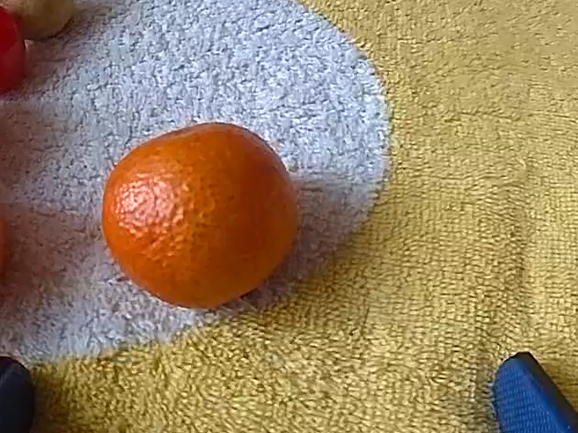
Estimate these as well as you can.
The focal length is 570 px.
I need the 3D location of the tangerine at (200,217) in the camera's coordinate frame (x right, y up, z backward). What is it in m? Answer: -0.010, -0.002, -0.098
